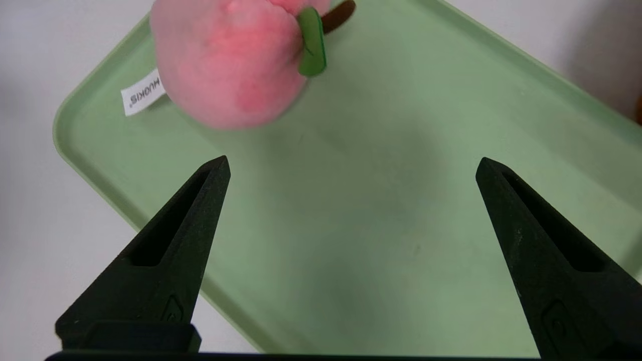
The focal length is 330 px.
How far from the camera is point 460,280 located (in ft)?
0.701

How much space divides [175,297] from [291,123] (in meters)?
0.181

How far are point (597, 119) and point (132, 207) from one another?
33.8cm

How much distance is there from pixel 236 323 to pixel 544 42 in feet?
0.990

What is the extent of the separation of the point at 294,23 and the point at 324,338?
0.632 ft

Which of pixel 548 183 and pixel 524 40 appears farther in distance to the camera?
pixel 524 40

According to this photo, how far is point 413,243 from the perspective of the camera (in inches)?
8.66

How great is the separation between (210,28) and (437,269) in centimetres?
19.7

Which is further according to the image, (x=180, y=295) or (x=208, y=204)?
(x=208, y=204)

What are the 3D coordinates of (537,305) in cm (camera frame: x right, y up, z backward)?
(5.4, -3.1, -8.1)

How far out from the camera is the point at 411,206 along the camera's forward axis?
0.736ft

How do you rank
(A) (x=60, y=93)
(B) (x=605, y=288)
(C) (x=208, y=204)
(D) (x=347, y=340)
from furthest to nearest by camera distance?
(A) (x=60, y=93), (D) (x=347, y=340), (C) (x=208, y=204), (B) (x=605, y=288)

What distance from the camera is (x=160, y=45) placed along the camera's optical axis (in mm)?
186

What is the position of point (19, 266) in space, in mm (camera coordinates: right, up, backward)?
(-227, -63, -241)

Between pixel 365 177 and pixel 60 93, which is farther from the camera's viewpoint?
pixel 60 93

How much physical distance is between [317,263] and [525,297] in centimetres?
15.0

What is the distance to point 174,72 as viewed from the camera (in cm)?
17.7

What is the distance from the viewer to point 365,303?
21.6 centimetres

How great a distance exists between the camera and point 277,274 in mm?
223

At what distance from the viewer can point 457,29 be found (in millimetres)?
244

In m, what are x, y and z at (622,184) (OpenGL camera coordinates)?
(0.201, -0.001, -0.217)

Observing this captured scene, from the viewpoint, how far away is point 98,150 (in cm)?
24.9

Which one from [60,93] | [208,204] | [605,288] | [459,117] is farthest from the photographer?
[60,93]
